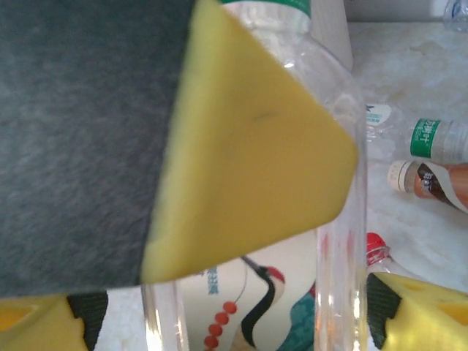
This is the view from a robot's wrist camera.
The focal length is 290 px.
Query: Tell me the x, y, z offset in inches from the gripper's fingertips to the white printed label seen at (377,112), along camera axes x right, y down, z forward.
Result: (6.1, -4.2, 8.6)
